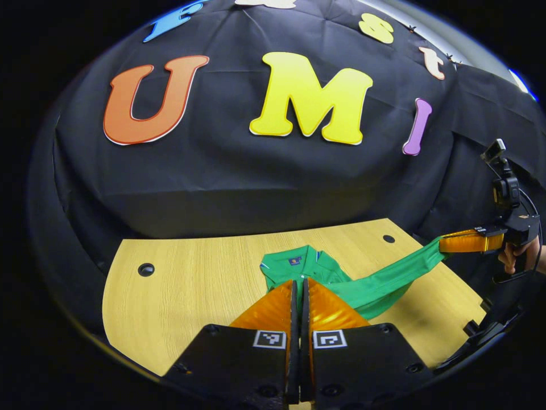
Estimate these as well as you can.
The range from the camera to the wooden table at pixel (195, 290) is 37.5 cm.
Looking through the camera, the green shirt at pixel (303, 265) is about 46.6 cm away.
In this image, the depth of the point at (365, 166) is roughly 54.2 cm.
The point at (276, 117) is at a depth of 41.0 cm.
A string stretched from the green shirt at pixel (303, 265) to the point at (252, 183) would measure 29.0 cm.
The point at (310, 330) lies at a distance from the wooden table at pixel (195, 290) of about 40.8 cm.
